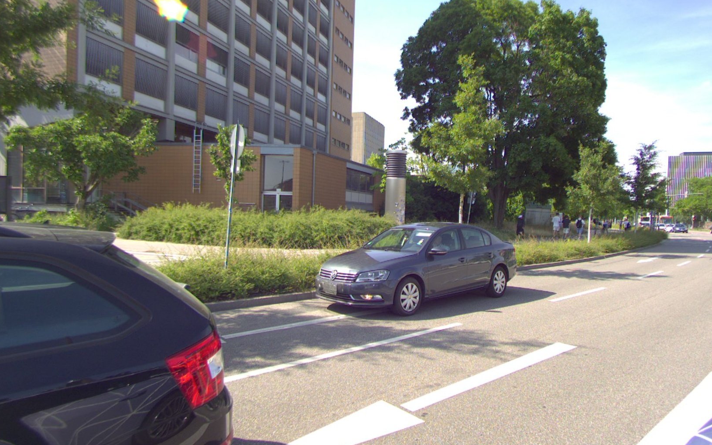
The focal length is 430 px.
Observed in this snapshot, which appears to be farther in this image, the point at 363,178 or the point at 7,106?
the point at 363,178

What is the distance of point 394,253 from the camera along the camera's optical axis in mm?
7196

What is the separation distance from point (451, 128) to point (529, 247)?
544 centimetres

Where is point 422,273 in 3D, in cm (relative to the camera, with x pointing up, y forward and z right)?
(-80, 706, 108)

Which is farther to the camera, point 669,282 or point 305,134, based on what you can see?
point 305,134

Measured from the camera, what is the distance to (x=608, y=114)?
30.8 m

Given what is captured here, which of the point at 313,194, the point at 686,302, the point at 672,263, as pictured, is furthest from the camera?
the point at 313,194

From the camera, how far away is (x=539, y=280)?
1116 centimetres

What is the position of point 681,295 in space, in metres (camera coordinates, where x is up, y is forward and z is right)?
(-1.47, 8.99, 6.80)

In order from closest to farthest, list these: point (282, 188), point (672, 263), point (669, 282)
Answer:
1. point (669, 282)
2. point (672, 263)
3. point (282, 188)

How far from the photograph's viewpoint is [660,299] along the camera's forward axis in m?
8.56

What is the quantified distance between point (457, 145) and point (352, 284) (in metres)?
7.81

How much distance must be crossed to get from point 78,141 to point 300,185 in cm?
1126

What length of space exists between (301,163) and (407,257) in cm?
1879

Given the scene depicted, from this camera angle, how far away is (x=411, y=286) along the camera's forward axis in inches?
270

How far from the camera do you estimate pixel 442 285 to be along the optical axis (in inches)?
291

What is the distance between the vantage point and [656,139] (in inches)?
1132

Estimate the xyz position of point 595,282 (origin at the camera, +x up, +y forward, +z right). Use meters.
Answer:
(-1.47, 10.86, 6.05)

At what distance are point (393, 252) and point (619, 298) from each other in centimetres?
496

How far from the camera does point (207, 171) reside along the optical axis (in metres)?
26.3

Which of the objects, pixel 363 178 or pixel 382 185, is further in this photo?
pixel 363 178

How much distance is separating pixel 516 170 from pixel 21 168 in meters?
31.8

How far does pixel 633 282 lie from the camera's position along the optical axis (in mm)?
11211
